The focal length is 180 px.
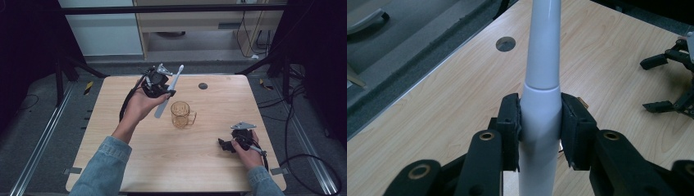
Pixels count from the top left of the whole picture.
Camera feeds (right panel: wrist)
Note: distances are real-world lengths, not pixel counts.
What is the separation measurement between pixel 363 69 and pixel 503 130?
5.316ft

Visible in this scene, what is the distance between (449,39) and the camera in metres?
1.294

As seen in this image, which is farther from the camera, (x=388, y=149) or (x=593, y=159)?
(x=388, y=149)

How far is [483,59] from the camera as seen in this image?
420 mm

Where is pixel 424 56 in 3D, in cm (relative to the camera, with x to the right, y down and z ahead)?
(-67.2, -29.2, 124.3)

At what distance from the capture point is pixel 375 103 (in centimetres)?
111.0

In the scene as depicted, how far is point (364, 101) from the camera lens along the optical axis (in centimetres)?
112.2

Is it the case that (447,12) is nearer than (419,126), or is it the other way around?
(419,126)

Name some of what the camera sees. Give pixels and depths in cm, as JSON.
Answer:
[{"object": "electric toothbrush", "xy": [540, 110], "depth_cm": 8.6}]

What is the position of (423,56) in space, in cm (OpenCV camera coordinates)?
(-68.4, -29.2, 124.4)

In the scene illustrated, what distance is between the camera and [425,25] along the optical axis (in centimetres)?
136.8

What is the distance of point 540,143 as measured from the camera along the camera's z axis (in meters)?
0.094

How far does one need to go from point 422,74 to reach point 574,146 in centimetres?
130.0

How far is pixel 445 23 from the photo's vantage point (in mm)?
1358

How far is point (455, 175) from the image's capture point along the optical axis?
6.7cm

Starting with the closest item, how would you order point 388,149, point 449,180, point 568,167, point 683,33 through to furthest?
point 449,180, point 568,167, point 388,149, point 683,33

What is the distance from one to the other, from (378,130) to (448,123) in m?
0.152

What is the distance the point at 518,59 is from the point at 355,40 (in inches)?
65.26
